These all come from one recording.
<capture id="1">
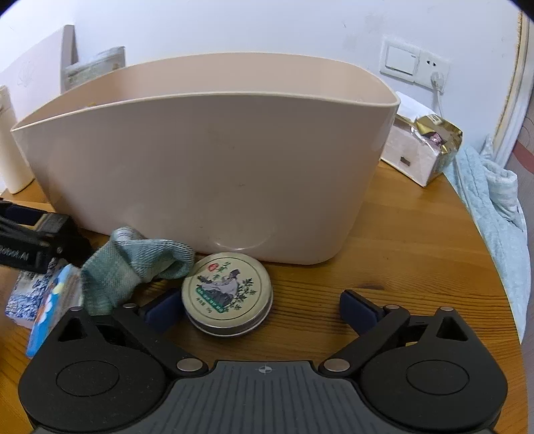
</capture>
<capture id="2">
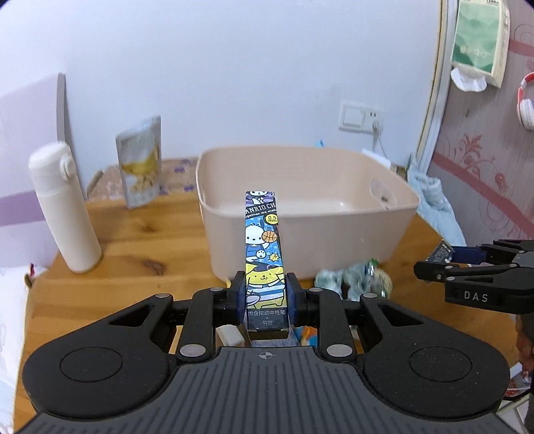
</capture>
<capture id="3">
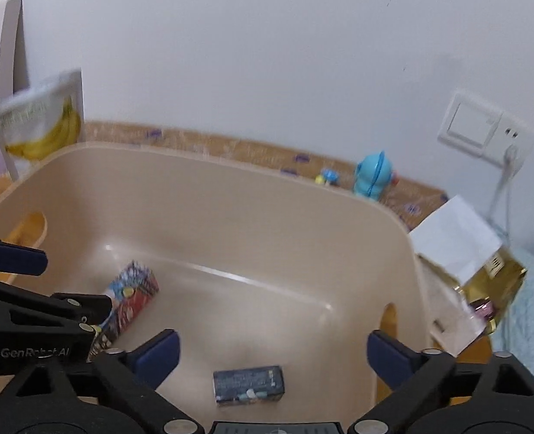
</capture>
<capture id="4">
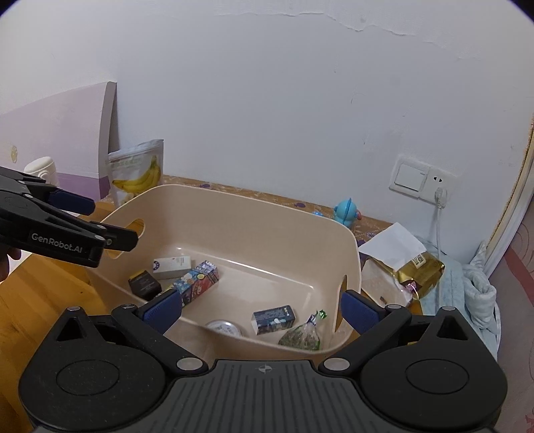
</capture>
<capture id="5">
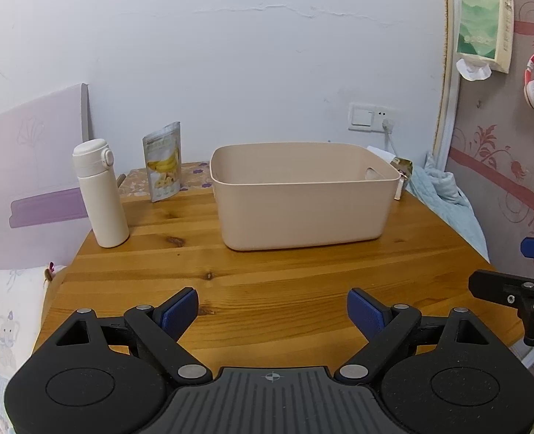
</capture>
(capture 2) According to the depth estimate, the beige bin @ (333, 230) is 0.26 meters from the camera.
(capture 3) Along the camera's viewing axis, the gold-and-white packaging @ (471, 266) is 0.26 meters out.
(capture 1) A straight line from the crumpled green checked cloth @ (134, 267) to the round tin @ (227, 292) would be 0.06 meters long.
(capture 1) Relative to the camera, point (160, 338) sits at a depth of 0.07 meters.
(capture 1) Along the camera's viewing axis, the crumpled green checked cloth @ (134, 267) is 0.13 meters out.
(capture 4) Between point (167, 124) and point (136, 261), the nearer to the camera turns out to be point (136, 261).
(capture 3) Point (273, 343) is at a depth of 0.26 meters.
